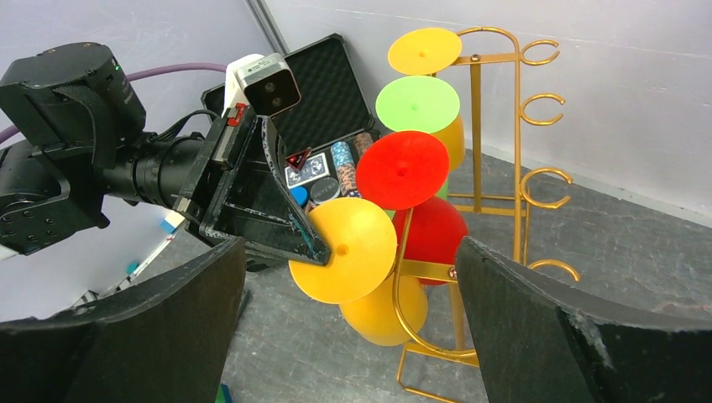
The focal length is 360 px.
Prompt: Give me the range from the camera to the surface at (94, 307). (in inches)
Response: about 3.1 inches

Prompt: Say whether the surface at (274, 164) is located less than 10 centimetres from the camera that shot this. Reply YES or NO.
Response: NO

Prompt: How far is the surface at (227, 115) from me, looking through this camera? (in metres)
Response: about 0.265 metres

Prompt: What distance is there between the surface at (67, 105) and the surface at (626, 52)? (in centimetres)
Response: about 56.9 centimetres

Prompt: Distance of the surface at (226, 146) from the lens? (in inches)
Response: about 10.0 inches

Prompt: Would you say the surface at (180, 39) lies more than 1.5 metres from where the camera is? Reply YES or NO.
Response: NO

